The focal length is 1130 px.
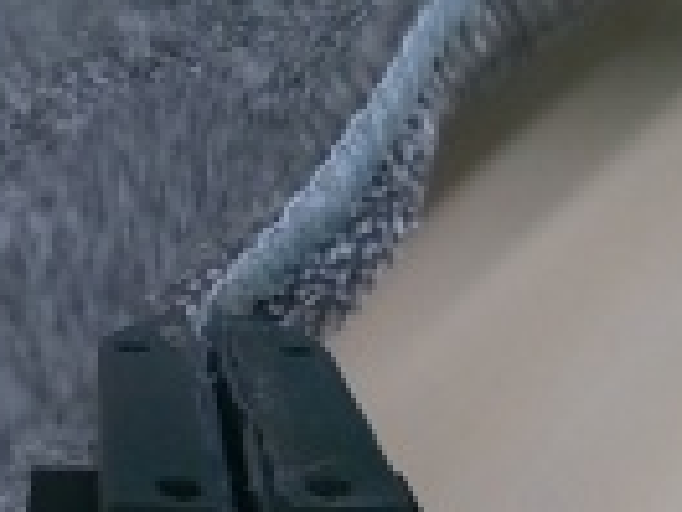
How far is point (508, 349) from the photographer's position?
0.229 metres

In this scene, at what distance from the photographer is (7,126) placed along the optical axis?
9.64 inches

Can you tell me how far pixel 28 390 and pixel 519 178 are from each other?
0.382ft

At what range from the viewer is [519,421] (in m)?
0.218

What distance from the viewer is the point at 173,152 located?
0.242 metres

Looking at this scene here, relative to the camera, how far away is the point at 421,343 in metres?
0.227

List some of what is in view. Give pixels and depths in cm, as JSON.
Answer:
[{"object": "towel", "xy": [100, 224], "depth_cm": 22.7}]

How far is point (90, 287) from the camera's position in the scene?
0.216 meters

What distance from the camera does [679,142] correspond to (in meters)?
0.266

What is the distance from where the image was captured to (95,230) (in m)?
0.226

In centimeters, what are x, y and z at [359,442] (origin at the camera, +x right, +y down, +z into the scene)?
(0.1, 1.5, 8.9)

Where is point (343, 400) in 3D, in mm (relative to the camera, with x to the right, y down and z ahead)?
(0, 12, 97)

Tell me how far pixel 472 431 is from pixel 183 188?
0.249 feet

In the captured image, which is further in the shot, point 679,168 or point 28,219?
point 679,168
